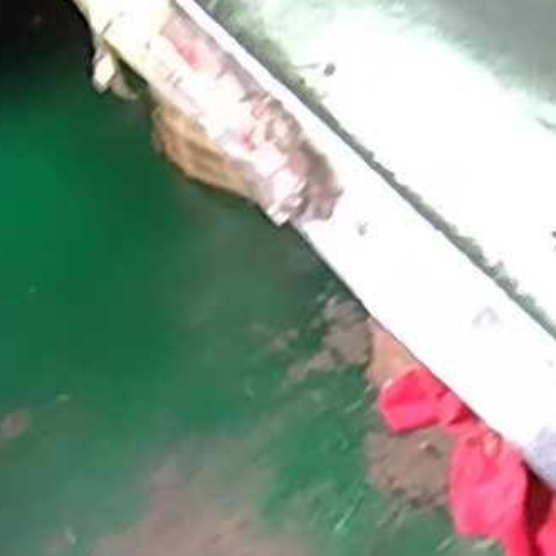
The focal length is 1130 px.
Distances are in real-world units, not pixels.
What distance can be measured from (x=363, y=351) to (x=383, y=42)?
68.5cm

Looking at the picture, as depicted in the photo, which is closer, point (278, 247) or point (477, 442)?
point (477, 442)

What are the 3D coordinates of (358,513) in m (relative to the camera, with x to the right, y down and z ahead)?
(0.082, 0.237, 1.141)

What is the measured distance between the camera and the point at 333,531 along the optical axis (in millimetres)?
1135

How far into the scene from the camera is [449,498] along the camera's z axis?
113.5 cm

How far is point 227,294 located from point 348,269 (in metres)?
0.77

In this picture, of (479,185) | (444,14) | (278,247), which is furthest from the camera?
(278,247)

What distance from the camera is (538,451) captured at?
0.48m

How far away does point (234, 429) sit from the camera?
3.958 ft

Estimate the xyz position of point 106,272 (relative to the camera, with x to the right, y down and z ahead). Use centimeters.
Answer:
(-20.3, -0.6, 134.5)

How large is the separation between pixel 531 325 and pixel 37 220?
0.99 m

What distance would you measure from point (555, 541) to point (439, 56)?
67.6 cm

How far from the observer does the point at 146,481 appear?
1186 millimetres

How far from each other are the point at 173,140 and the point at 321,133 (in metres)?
0.81

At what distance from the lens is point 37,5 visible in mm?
1517

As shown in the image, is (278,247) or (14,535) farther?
(278,247)

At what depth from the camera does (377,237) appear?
0.54m

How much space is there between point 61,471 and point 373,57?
74.3cm

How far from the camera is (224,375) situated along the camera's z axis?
4.088 ft

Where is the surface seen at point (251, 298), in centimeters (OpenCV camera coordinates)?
(-3.1, 2.3, 130.7)

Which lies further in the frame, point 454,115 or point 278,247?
point 278,247

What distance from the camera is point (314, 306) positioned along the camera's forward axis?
1.29m

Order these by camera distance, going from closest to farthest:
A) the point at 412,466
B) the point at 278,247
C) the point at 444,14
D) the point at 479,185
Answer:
1. the point at 479,185
2. the point at 444,14
3. the point at 412,466
4. the point at 278,247
